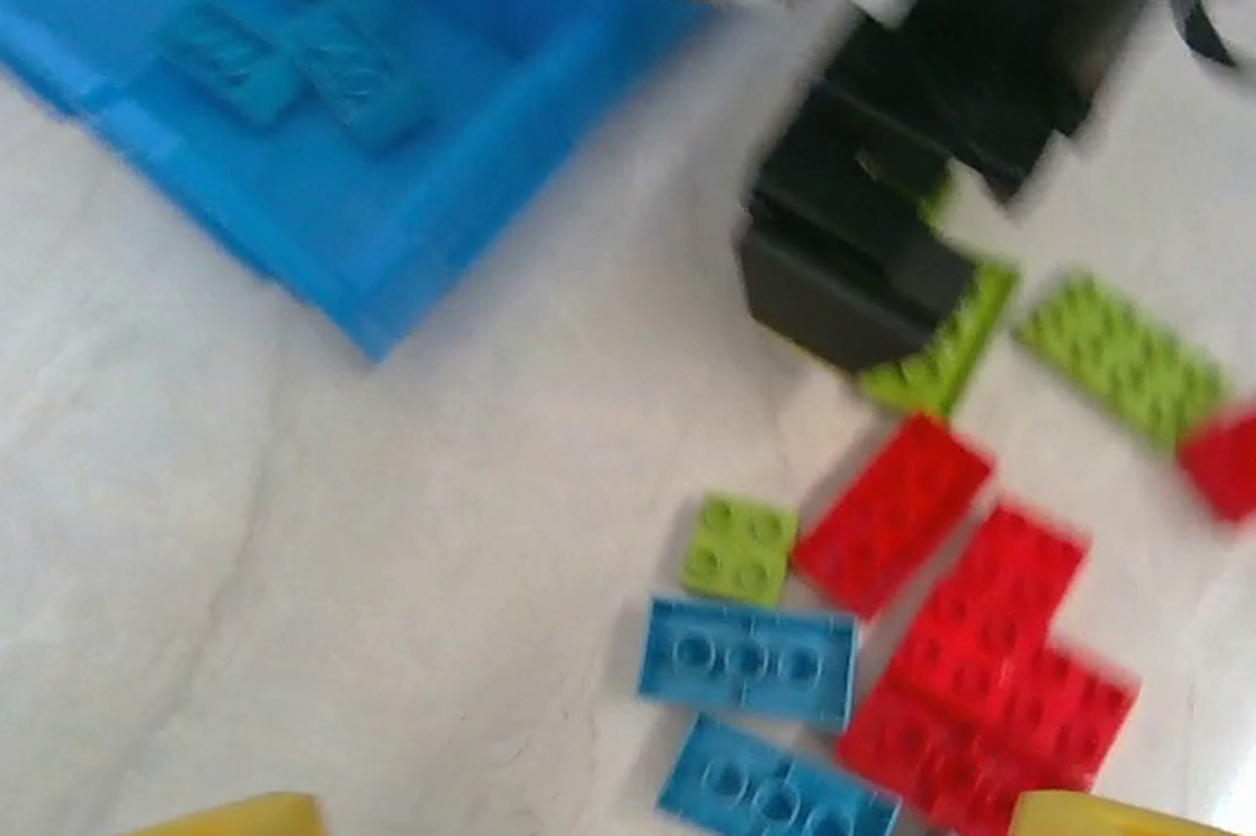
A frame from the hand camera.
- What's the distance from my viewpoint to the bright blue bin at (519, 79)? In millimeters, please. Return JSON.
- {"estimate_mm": 301}
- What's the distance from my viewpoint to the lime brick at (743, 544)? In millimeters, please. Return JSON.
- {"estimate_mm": 278}
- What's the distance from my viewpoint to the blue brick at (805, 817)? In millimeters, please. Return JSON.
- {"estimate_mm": 250}
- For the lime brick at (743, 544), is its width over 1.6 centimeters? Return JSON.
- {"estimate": true}
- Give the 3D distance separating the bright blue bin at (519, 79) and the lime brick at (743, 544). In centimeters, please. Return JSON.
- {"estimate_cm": 17.7}
